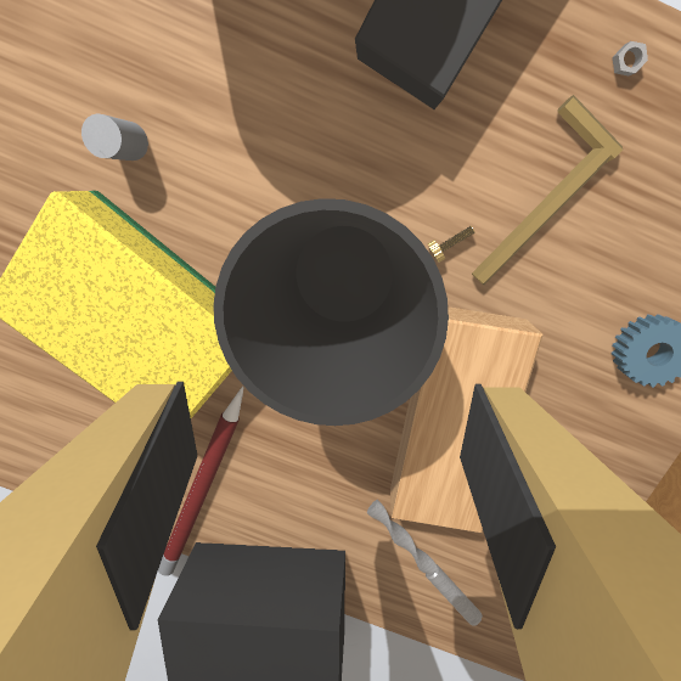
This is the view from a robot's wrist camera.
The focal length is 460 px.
How far does the cap sit from the gripper fingertips? Answer in a sentence. Answer: The gap from the gripper tips to the cap is around 155 mm.
how far left or right do the fingers have to go to be in line with the nut
Answer in a sentence. Answer: The left/right displacement of the nut relative to the tool tip is 115 mm right.
Which way must you shift to be aligned with the block at pixel (444, 415): left or right? Answer in a sentence. Answer: The side of the gripper that the block at pixel (444, 415) is on is the right.
Can you tell me how I should move the hand, sideways, vertically and forward or back, to get to the hex key? Answer in a sentence. Answer: In gripper coordinates, the offset from the fingertips to the hex key is 93 mm right, 11 mm up and 125 mm forward.
